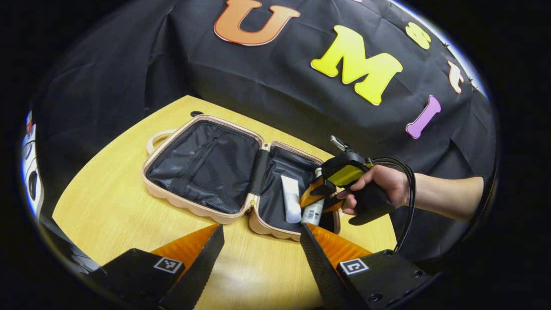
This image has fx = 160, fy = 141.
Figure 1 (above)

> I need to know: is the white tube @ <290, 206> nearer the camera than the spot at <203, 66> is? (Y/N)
Y
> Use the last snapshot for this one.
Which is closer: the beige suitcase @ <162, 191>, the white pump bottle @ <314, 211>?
the beige suitcase
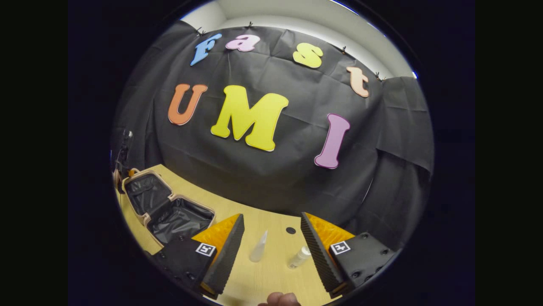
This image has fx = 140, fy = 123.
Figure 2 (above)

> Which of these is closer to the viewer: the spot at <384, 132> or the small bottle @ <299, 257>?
the small bottle @ <299, 257>
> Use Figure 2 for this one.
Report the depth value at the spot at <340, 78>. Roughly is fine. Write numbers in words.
six hundred twenty-five millimetres
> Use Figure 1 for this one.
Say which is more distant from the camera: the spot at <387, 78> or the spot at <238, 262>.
the spot at <387, 78>
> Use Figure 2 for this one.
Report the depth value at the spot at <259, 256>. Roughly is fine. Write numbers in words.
three hundred seventy-nine millimetres
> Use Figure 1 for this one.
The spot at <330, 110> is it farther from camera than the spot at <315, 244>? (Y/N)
Y
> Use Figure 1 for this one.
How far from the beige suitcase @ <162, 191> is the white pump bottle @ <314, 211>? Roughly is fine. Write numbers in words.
two hundred ninety-three millimetres
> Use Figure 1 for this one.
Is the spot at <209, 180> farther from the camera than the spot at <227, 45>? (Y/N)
N
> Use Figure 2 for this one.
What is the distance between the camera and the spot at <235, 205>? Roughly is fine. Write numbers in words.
seven hundred seventy-three millimetres
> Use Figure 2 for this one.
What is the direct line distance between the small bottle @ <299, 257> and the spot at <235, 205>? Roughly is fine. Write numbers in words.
five hundred twenty-three millimetres
